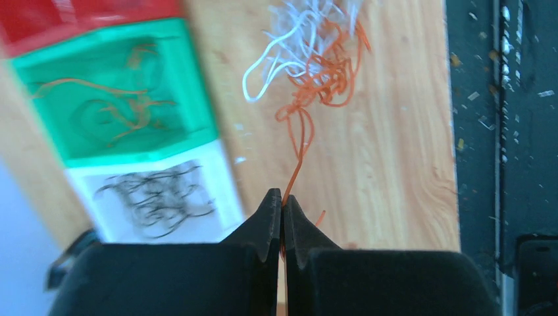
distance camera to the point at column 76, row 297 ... 3 cm.
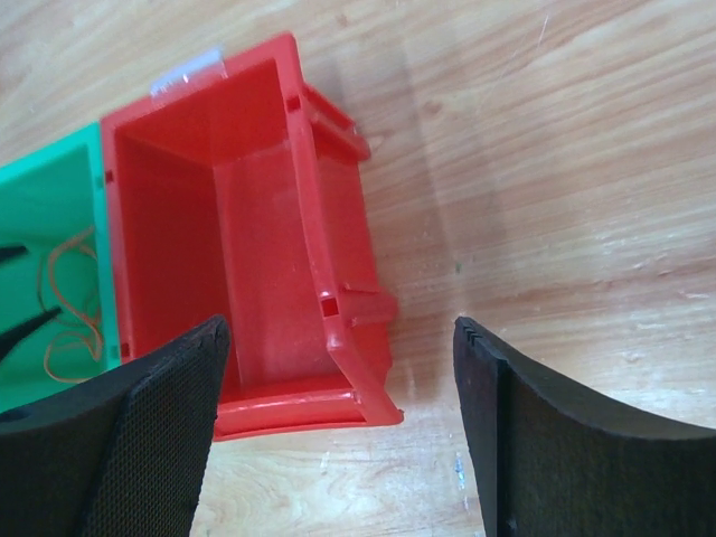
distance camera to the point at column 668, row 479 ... 5 cm.
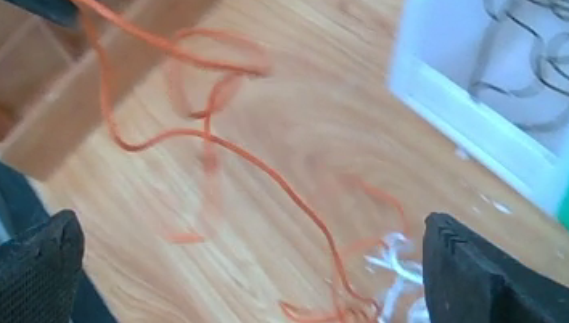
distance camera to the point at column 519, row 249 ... 36 cm.
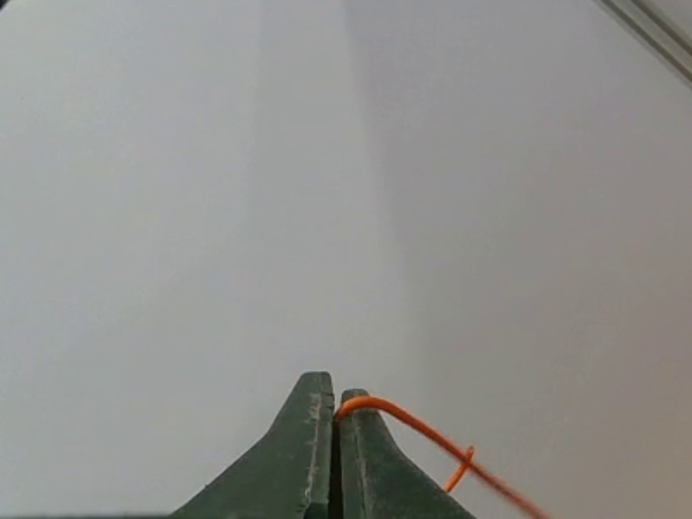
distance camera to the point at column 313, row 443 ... 11 cm.
